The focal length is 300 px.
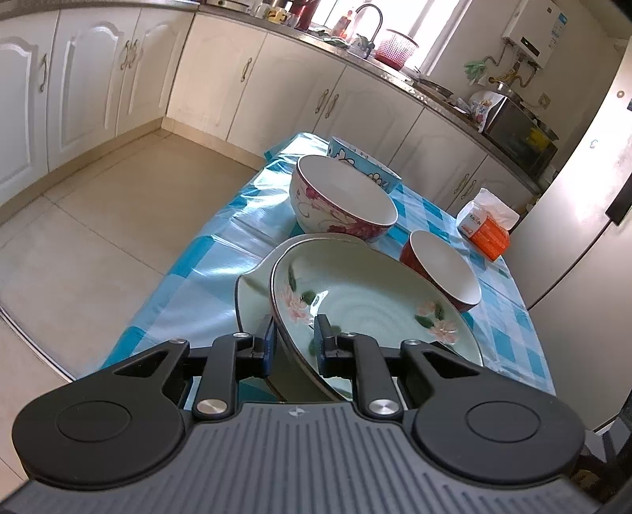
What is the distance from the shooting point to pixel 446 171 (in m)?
1.227

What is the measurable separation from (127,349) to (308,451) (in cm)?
16.0

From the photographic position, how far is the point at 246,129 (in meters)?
1.303

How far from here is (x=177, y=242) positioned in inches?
36.45

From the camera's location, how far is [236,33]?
3.312 ft

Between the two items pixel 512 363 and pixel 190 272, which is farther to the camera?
pixel 512 363

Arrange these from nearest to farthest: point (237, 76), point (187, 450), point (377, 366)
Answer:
point (187, 450) → point (377, 366) → point (237, 76)

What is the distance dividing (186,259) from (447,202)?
1.381 m

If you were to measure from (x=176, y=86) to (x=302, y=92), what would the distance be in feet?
2.061

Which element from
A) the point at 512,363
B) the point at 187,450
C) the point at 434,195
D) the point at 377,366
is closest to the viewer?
the point at 187,450

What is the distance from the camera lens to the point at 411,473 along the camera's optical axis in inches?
1.57

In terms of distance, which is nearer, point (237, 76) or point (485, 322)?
point (485, 322)

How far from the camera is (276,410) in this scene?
61 millimetres

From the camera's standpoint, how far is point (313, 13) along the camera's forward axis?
45.71 inches

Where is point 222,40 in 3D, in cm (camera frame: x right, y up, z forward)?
(-35.1, 94.0, 103.8)

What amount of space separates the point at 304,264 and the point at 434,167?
4.106ft

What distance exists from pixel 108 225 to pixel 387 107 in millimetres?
1168

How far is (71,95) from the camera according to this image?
0.643 meters

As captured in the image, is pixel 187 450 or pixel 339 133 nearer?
pixel 187 450

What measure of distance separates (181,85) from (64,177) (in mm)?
709

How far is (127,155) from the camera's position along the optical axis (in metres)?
1.122

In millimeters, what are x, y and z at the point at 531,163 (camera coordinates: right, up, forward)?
(1249, 489, 1199)

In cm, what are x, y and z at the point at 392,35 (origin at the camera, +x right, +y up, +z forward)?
(48.5, 116.3, 122.1)
